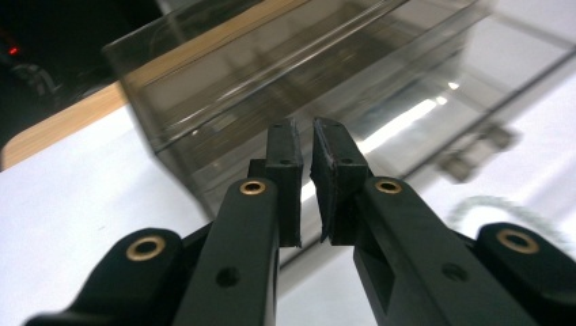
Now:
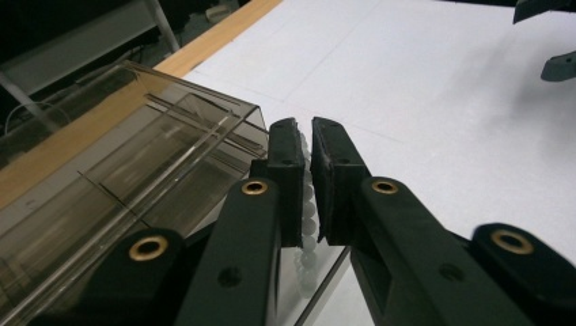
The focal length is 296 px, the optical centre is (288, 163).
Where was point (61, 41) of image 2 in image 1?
out of view
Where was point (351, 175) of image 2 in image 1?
on the gripper
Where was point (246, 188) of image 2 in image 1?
on the gripper
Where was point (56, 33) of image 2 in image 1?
out of view
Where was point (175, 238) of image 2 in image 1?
on the gripper
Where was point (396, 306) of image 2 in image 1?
on the gripper
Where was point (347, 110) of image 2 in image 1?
[524, 18]
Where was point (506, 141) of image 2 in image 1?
out of view
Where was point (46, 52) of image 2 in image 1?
out of view
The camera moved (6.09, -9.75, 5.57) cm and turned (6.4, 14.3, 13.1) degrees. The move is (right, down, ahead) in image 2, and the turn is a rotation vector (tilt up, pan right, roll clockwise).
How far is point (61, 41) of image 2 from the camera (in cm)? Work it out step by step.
Match in image 1: out of view, so can't triangulate
Estimated depth ~ 128.5 cm
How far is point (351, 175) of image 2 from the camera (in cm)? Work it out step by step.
Match in image 1: it moves with the camera, so can't triangulate
Estimated depth ~ 8.6 cm
